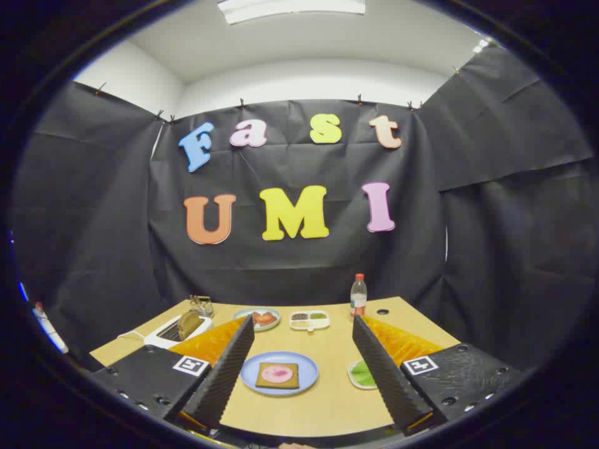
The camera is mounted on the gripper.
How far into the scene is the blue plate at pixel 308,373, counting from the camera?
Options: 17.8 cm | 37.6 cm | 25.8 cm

37.6 cm

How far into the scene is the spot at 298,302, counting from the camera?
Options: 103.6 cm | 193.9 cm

103.6 cm

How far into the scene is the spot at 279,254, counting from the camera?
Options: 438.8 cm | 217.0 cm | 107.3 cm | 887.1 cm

107.3 cm

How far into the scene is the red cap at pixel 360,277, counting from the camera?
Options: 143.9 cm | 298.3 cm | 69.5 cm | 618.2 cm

69.5 cm

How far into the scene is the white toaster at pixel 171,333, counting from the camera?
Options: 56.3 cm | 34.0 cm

34.0 cm

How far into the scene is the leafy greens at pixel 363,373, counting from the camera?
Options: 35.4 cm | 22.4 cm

35.4 cm

